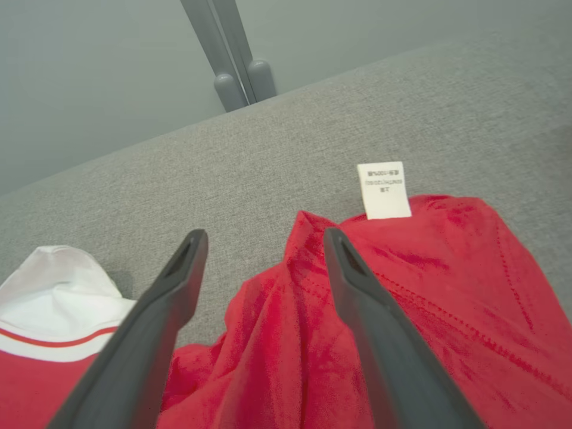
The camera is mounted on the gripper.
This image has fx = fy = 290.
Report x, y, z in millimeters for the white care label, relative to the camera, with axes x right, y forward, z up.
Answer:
(71, 161, 21)
